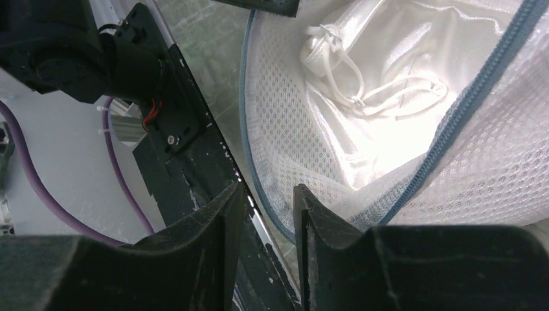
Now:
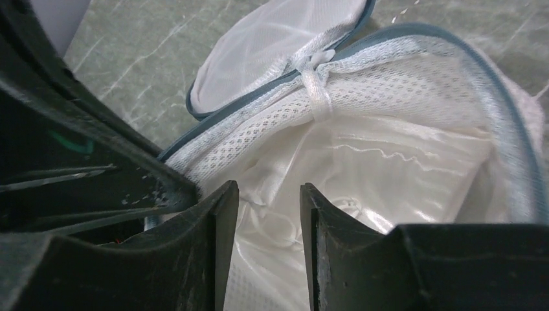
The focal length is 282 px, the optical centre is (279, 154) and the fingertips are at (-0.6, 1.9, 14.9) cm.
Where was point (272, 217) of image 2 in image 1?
[344, 60]
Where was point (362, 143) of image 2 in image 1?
[474, 9]
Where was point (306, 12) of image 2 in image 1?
out of view
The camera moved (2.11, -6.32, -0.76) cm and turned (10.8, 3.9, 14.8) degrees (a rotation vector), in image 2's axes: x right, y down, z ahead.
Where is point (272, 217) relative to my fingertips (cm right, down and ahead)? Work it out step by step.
Match in image 1: (344, 60)
Lens distortion: small
With the camera's turn undone = (344, 60) rotated by (-10.8, -3.9, -14.8) degrees = (304, 106)
Shift in y = 106 − 217 = -111 px
Pixels from centre = 106 − 154 = -48 px
Depth = (focal length × move down − pixels from centre × move ahead) ÷ shift = (282 × (-6.32) − (-48) × (-0.76)) ÷ (-111) = (-1782.24 − 36.48) ÷ (-111) = -1818.72 ÷ (-111) = 16.4 cm
Right of the camera = (x − centre x) × depth ÷ focal length = (272 − 279) × 16.4 ÷ 282 = -0.4 cm
Down from the camera = (y − centre y) × depth ÷ focal length = (217 − 154) × 16.4 ÷ 282 = 3.7 cm
From the fingertips = (right, down, depth) − fingertips = (-0.4, 3.7, 16.4) − (-0.6, 1.9, 14.9) = (0.2, 1.8, 1.5) cm
If I closed now, would that point be between the fingertips? no
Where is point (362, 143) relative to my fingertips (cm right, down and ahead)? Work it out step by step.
Match in image 1: (474, 9)
Lens distortion: small
With the camera's turn undone = (474, 9) rotated by (-10.8, -3.9, -14.8) degrees = (401, 38)
Shift in y = 38 − 143 = -105 px
Pixels from centre = 38 − 154 = -116 px
Depth = (focal length × move down − pixels from centre × move ahead) ÷ shift = (282 × (-6.32) − (-116) × (-0.76)) ÷ (-105) = (-1782.24 − 88.16) ÷ (-105) = -1870.4 ÷ (-105) = 17.8 cm
Right of the camera = (x − centre x) × depth ÷ focal length = (362 − 279) × 17.8 ÷ 282 = 5.2 cm
Down from the camera = (y − centre y) × depth ÷ focal length = (143 − 154) × 17.8 ÷ 282 = -0.7 cm
From the fingertips = (right, down, depth) − fingertips = (5.2, -0.7, 17.8) − (-0.6, 1.9, 14.9) = (5.8, -2.6, 2.9) cm
If I closed now, would that point be between the fingertips? no
